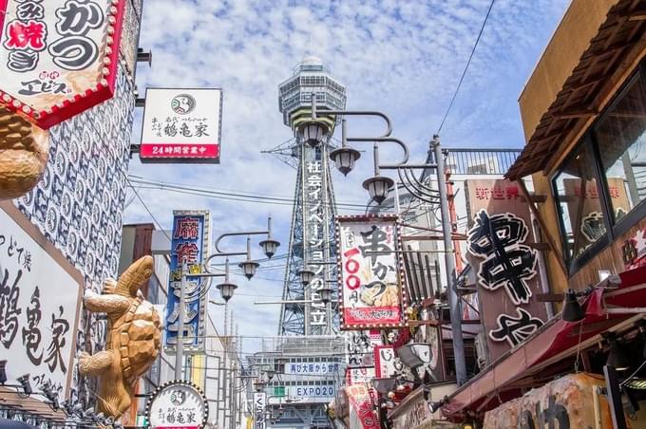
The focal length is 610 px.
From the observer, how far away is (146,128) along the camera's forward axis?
603 inches

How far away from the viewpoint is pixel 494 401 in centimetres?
1073

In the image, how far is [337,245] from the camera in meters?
15.1

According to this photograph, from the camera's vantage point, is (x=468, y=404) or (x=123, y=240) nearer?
(x=468, y=404)

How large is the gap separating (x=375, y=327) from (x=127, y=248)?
10.9 meters

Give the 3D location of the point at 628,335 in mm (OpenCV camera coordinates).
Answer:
(3259, 1293, 6547)

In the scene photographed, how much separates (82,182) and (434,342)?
917 cm

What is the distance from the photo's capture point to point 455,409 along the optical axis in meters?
10.1

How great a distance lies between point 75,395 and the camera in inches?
388

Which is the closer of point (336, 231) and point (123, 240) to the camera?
point (336, 231)

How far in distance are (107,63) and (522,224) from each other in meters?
7.48

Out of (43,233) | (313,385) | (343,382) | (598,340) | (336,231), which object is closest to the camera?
(598,340)

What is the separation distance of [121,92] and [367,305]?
722cm

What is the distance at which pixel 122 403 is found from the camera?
10727 millimetres

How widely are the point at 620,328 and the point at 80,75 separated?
6305 millimetres

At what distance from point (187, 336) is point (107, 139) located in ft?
32.0

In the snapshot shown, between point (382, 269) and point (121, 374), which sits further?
point (382, 269)

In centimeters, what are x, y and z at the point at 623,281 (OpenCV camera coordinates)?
(257, 57, 524)

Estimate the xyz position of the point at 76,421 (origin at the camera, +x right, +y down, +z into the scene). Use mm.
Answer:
(-3325, 2799, 8273)

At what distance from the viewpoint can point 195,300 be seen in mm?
21047

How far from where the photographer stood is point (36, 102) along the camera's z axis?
252 inches

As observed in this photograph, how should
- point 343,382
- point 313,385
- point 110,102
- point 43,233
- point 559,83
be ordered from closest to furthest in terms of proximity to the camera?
point 43,233
point 559,83
point 110,102
point 343,382
point 313,385

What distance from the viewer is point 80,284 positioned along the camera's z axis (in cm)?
1005
